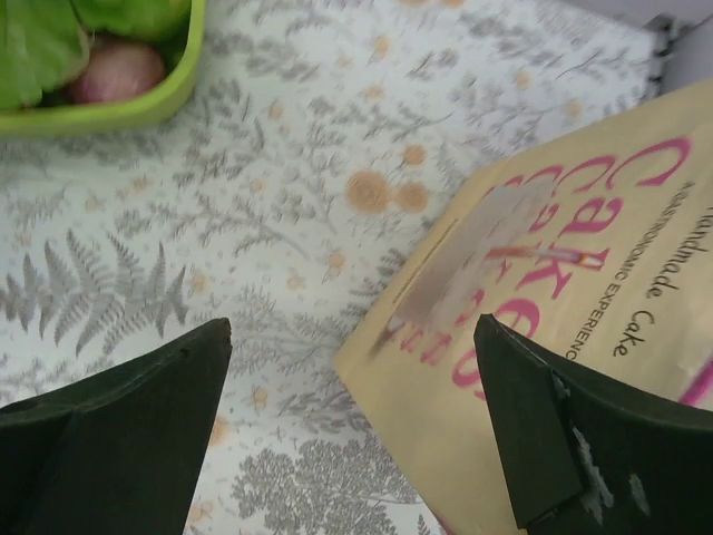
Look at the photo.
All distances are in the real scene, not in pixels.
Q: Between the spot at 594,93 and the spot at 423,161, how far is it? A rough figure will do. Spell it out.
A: Nineteen centimetres.
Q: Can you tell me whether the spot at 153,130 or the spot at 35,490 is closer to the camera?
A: The spot at 35,490.
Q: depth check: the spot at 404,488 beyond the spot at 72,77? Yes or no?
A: Yes.
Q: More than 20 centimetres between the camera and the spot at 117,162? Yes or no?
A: Yes.
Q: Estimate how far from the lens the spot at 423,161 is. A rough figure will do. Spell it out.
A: Forty centimetres.
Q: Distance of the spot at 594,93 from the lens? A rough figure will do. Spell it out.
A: Forty-two centimetres.
